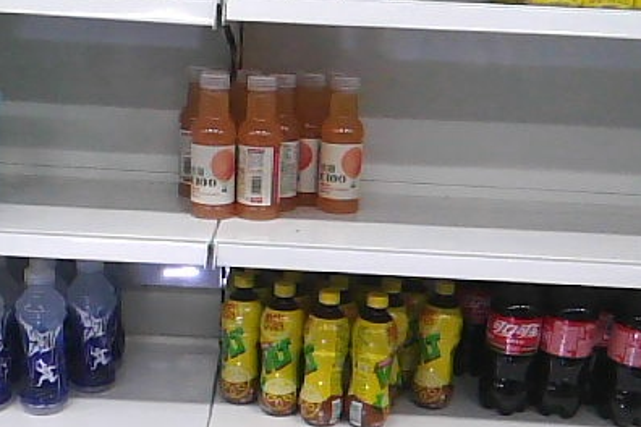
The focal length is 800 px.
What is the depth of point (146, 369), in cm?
134.8
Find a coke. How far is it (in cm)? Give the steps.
Location: (517, 309)
Edge pixels: (488, 346), (536, 352)
Size in the image = sqrt((536 - 488)**2 + (352 - 346)**2) = 48 px
Real size ~ 6.2 cm
Depth = focal length * real size / size in the image = 800 * 6.2 / 48 = 103.3 cm
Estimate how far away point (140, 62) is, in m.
1.296
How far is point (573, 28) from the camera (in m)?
0.819
